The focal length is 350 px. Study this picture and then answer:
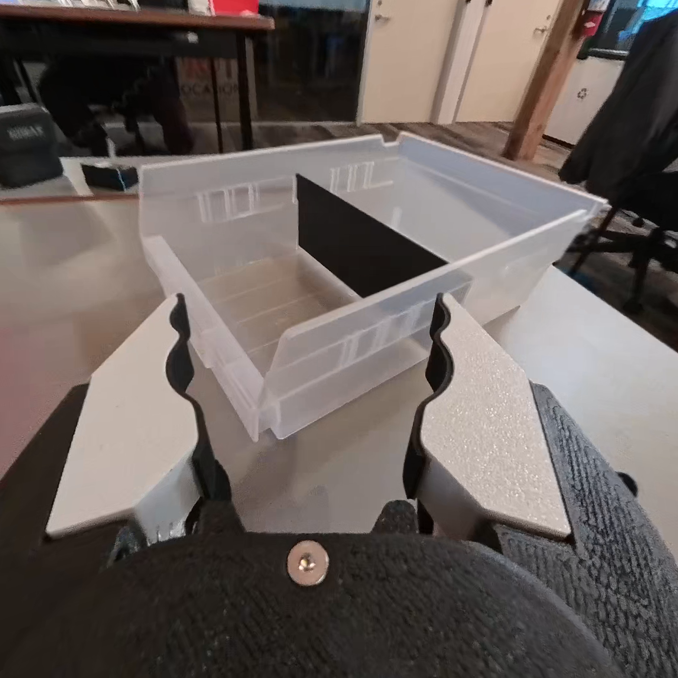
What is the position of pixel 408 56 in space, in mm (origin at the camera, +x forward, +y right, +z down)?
(3488, 697, -2894)

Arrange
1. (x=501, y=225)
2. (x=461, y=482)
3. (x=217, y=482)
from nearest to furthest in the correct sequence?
(x=461, y=482) < (x=217, y=482) < (x=501, y=225)

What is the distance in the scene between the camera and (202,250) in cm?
30.6

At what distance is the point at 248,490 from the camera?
0.623 ft

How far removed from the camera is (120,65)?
1252 mm

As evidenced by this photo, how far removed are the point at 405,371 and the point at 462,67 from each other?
15.365 feet

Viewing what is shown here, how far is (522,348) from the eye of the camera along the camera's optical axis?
297 mm

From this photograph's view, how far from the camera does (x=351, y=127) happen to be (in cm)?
362.8

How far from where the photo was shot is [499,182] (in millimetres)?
313

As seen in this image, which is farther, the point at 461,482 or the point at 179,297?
the point at 179,297

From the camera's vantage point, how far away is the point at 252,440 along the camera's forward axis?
210 millimetres

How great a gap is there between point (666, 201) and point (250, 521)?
1.937m

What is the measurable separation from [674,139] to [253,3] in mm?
1743

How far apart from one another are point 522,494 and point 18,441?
9.90 inches

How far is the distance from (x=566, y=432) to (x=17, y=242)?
0.468 m

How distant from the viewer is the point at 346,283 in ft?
1.063

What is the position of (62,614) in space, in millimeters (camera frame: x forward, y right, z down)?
(44, -36, 36)

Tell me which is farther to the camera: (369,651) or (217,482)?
(217,482)

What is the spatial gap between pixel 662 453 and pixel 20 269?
51.8 cm

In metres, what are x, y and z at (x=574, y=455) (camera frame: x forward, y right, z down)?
(0.075, 0.046, 0.023)

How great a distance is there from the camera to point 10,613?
1.85 inches

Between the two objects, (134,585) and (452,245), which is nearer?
(134,585)

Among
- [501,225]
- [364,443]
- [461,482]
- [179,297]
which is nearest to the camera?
[461,482]
